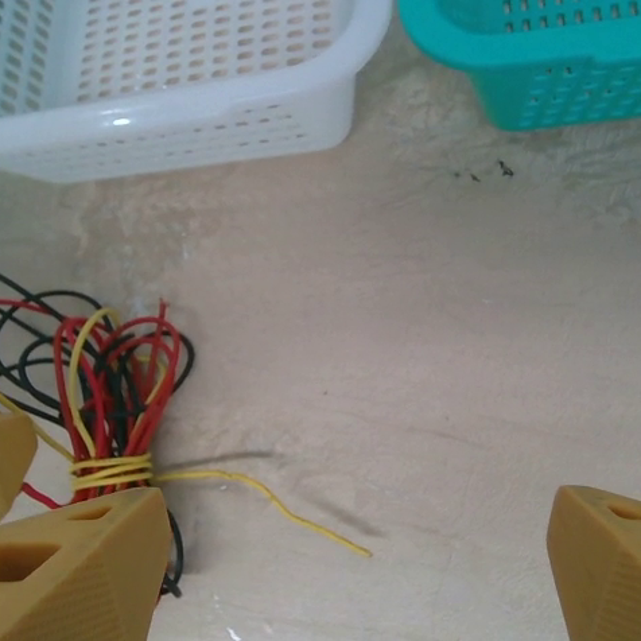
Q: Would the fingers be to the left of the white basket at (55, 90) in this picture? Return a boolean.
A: false
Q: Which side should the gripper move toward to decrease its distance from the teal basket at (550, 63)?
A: right
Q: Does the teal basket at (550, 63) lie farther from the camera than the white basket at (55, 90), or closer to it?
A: closer
